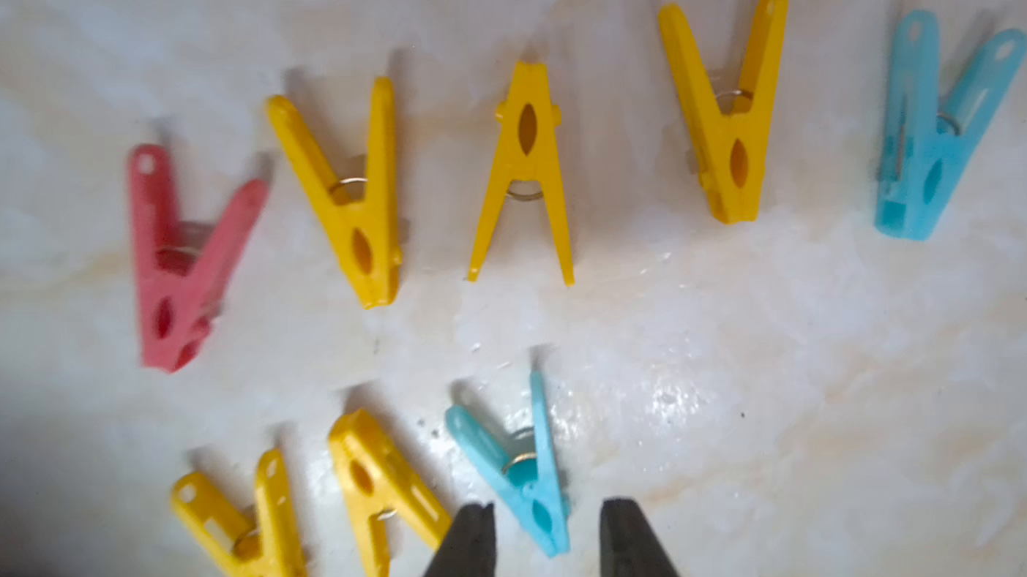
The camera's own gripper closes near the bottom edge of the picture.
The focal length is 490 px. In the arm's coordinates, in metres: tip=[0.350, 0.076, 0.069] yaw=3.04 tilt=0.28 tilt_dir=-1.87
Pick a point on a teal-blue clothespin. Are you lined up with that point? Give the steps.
Teal-blue clothespin: pixel (520, 477)
Where the gripper would land: (532, 400)
Error right in the picture ≈ -0.004 m
Error up in the picture ≈ -0.022 m
Picture right, in the arm's axes = (cos(yaw), sin(yaw)) = (cos(3.04), sin(3.04)) = (-0.995, 0.101)
Picture up, in the arm's axes = (-sin(yaw), cos(yaw)) = (-0.101, -0.995)
Move = error right * picture right + error up * picture up = -0.004 * (-0.995, 0.101) + (-0.022) * (-0.101, -0.995) = (0.006, 0.021) m
Target = tip + move = (0.350, 0.076) + (0.006, 0.021) = (0.356, 0.097) m
Length of the move = sqrt(0.006^2 + 0.021^2) = 0.022 m
Lined up (within 0.02 m)? 0.022 >= 0.02, so no
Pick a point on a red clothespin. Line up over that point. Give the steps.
Red clothespin: pixel (184, 276)
Where the gripper would land: (532, 400)
Error right in the picture ≈ -0.094 m
Error up in the picture ≈ 0.040 m
Picture right, in the arm's axes = (cos(yaw), sin(yaw)) = (cos(3.04), sin(3.04)) = (-0.995, 0.101)
Picture up, in the arm's axes = (-sin(yaw), cos(yaw)) = (-0.101, -0.995)
Move = error right * picture right + error up * picture up = -0.094 * (-0.995, 0.101) + 0.040 * (-0.101, -0.995) = (0.089, -0.049) m
Target = tip + move = (0.350, 0.076) + (0.089, -0.049) = (0.439, 0.027) m
Length of the move = sqrt(0.089^2 + (-0.049)^2) = 0.102 m
Lined up before moving (within 0.02 m)? 0.102 >= 0.02, so no
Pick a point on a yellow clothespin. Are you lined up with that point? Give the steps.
Yellow clothespin: pixel (730, 136)
Where the gripper would land: (532, 400)
Error right in the picture ≈ 0.051 m
Error up in the picture ≈ 0.074 m
Picture right, in the arm's axes = (cos(yaw), sin(yaw)) = (cos(3.04), sin(3.04)) = (-0.995, 0.101)
Picture up, in the arm's axes = (-sin(yaw), cos(yaw)) = (-0.101, -0.995)
Move = error right * picture right + error up * picture up = 0.051 * (-0.995, 0.101) + 0.074 * (-0.101, -0.995) = (-0.058, -0.068) m
Target = tip + move = (0.350, 0.076) + (-0.058, -0.068) = (0.292, 0.008) m
Length of the move = sqrt((-0.058)^2 + (-0.068)^2) = 0.089 m
Lined up (within 0.02 m)? 0.089 >= 0.02, so no
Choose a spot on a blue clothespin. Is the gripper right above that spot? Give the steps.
Blue clothespin: pixel (930, 136)
Where the gripper would land: (532, 400)
Error right in the picture ≈ 0.107 m
Error up in the picture ≈ 0.074 m
Picture right, in the arm's axes = (cos(yaw), sin(yaw)) = (cos(3.04), sin(3.04)) = (-0.995, 0.101)
Picture up, in the arm's axes = (-sin(yaw), cos(yaw)) = (-0.101, -0.995)
Move = error right * picture right + error up * picture up = 0.107 * (-0.995, 0.101) + 0.074 * (-0.101, -0.995) = (-0.114, -0.063) m
Target = tip + move = (0.350, 0.076) + (-0.114, -0.063) = (0.236, 0.013) m
Length of the move = sqrt((-0.114)^2 + (-0.063)^2) = 0.130 m
Lined up (within 0.02 m)? 0.130 >= 0.02, so no
